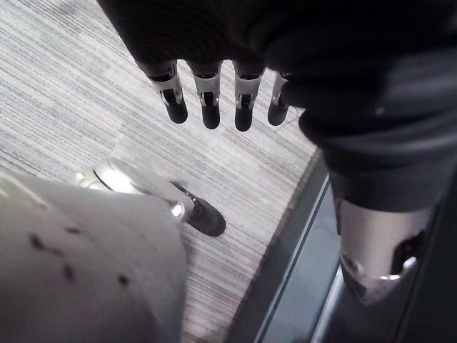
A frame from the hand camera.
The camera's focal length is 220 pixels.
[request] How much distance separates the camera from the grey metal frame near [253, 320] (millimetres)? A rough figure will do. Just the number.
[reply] 440
